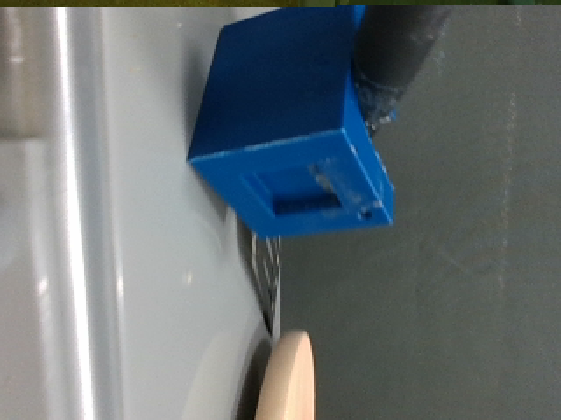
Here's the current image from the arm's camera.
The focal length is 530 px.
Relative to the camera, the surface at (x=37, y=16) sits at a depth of 8.0 centimetres.
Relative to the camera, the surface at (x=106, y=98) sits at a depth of 9.2 centimetres.
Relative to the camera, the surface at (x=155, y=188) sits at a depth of 11.2 centimetres.
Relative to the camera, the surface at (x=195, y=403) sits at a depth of 14.1 centimetres.
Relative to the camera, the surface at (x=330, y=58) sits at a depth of 12.7 centimetres.
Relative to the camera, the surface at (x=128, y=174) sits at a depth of 10.0 centimetres.
